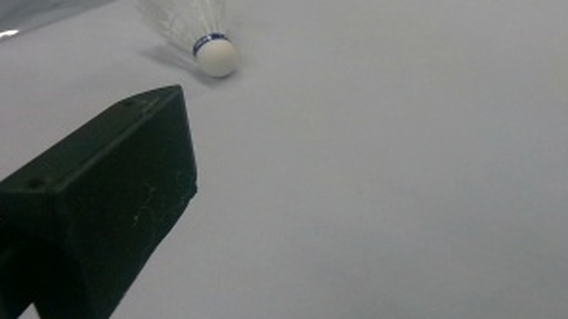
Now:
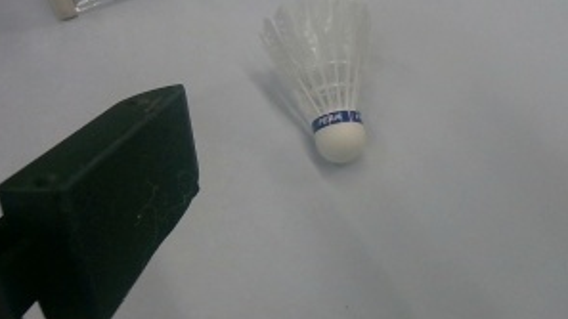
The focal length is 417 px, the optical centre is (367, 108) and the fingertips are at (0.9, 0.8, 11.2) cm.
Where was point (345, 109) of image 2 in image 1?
[212, 32]
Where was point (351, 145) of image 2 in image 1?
[223, 57]
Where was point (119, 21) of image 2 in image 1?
[13, 49]
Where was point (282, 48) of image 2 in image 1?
[156, 6]
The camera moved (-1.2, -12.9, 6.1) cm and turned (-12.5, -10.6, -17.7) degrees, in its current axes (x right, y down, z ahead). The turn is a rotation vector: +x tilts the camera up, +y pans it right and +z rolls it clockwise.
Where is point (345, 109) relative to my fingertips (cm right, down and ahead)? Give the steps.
Same point in image 1: (212, 32)
Lens distortion: small
Without the rotation = (212, 32) rotated by (12.5, 10.6, 17.7) degrees = (331, -95)
Shift in y = -95 - 109 = -204 px
Pixels from centre = -95 - 108 = -203 px
Depth = (focal length · move down - pixels from centre · move ahead) / shift = (417 · (-12.9) - (-203) · 6.1) / (-204) = (-5379.3 - (-1238.3)) / (-204) = -4141 / (-204) = 20.3 cm
Right of the camera = (x - centre x) · depth / focal length = (345 - 367) · 20.3 / 417 = -1.1 cm
Down from the camera = (y - centre y) · depth / focal length = (109 - 108) · 20.3 / 417 = 0.0 cm
Offset = (right, down, depth) - fingertips = (-1.1, 0.0, 20.3) - (0.9, 0.8, 11.2) = (-2.0, -0.8, 9.1) cm
Between the fingers? no
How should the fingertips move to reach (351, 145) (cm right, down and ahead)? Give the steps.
Same point in image 1: (223, 57)
Lens distortion: small
Without the rotation = (223, 57) rotated by (12.5, 10.6, 17.7) degrees = (335, -65)
Shift in y = -65 - 145 = -210 px
Pixels from centre = -65 - 108 = -173 px
Depth = (focal length · move down - pixels from centre · move ahead) / shift = (417 · (-12.9) - (-173) · 6.1) / (-210) = (-5379.3 - (-1055.3)) / (-210) = -4324 / (-210) = 20.6 cm
Right of the camera = (x - centre x) · depth / focal length = (351 - 367) · 20.6 / 417 = -0.8 cm
Down from the camera = (y - centre y) · depth / focal length = (145 - 108) · 20.6 / 417 = 1.8 cm
Offset = (right, down, depth) - fingertips = (-0.8, 1.8, 20.6) - (0.9, 0.8, 11.2) = (-1.7, 1.0, 9.4) cm
Between the fingers? no
